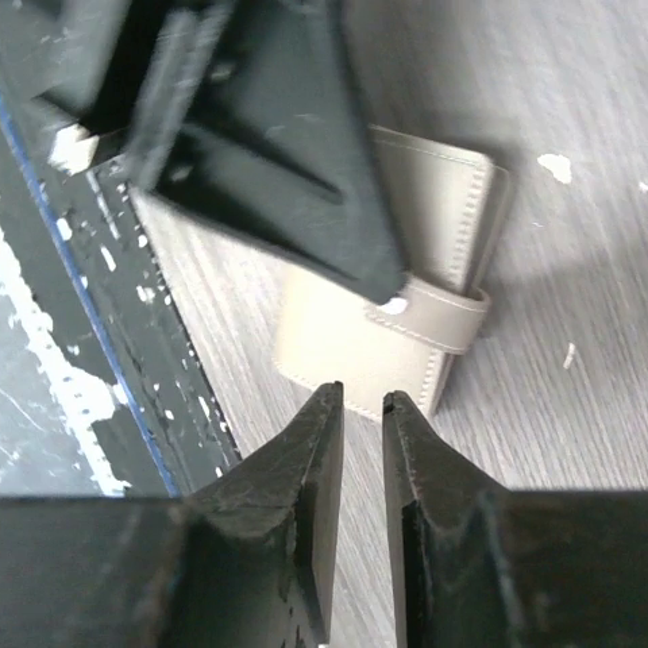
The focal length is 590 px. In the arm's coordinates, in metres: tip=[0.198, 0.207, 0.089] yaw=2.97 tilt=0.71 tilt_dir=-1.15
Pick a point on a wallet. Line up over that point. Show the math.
Wallet: at (385, 347)
Going straight down, the gripper lands at: (434, 340)
Offset right in the image ≈ -0.021 m
Offset up in the image ≈ -0.008 m
Image right, in the arm's axes = (cos(yaw), sin(yaw)) = (cos(2.97), sin(2.97)) = (-0.985, 0.171)
Image up, in the arm's axes = (-sin(yaw), cos(yaw)) = (-0.171, -0.985)
Move = offset right × image right + offset up × image up = -0.021 × (-0.985, 0.171) + (-0.008) × (-0.171, -0.985) = (0.022, 0.004) m
Target = tip + move = (0.198, 0.207) + (0.022, 0.004) = (0.220, 0.211) m
Length of the move = √(0.022² + 0.004²) = 0.022 m
Lined up to begin with (within 0.02 m)? 0.022 ≥ 0.02, so no
